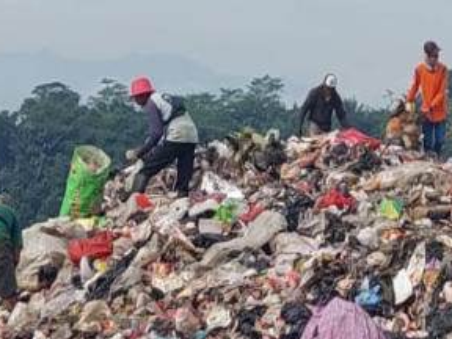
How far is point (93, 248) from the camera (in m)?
10.500
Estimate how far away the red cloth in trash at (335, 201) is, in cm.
1031.2
